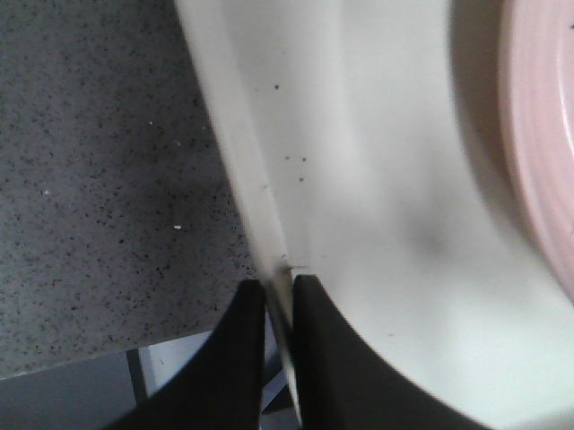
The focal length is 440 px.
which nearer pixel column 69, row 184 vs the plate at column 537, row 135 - The plate at column 537, row 135
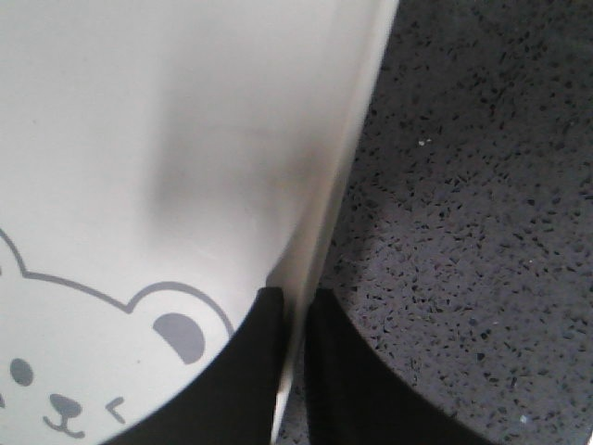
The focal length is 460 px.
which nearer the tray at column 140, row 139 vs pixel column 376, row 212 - The tray at column 140, row 139
